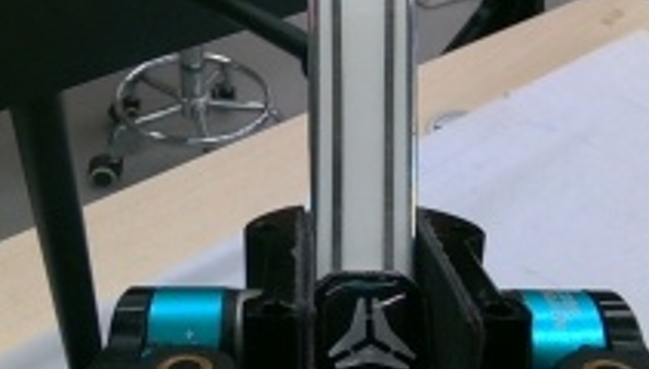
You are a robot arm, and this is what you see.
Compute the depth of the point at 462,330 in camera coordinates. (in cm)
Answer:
7.7
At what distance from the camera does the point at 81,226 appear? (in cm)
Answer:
16.4
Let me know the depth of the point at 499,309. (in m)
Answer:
0.076
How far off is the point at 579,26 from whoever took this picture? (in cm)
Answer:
63.6
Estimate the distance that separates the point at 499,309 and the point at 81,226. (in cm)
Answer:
12.0
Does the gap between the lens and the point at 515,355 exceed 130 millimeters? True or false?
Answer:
False.
